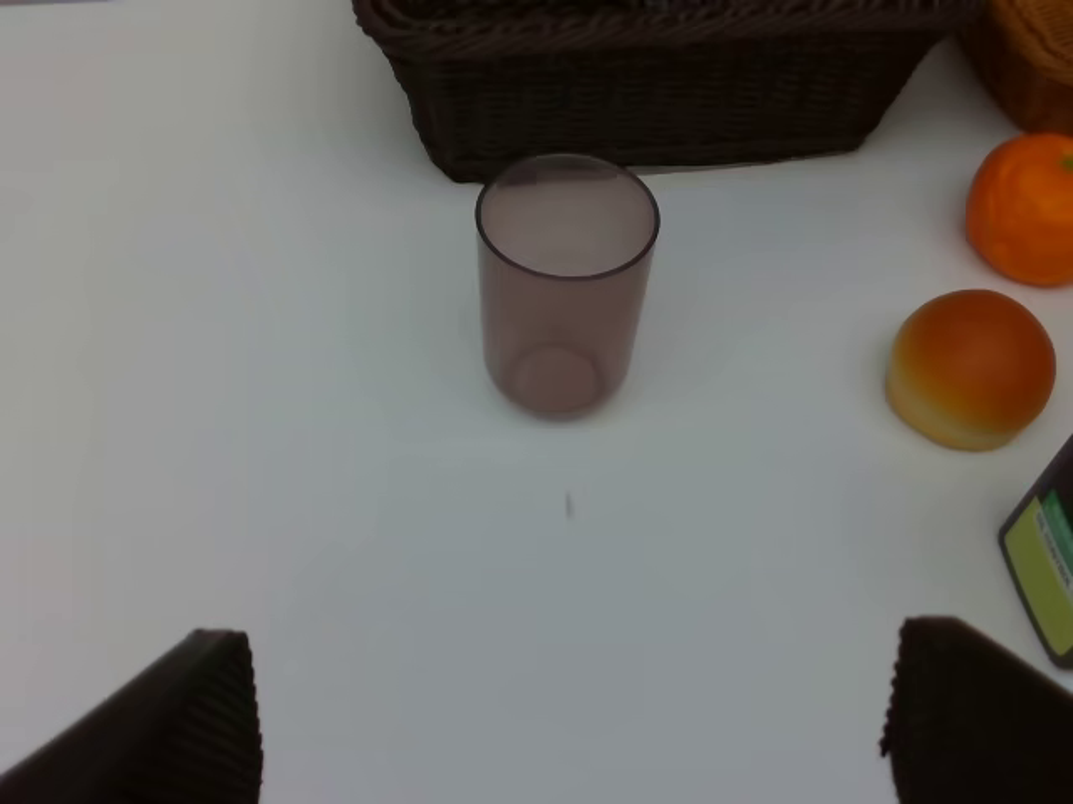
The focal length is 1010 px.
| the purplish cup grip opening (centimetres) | 6 |
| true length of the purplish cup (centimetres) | 11 |
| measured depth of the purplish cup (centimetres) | 35 |
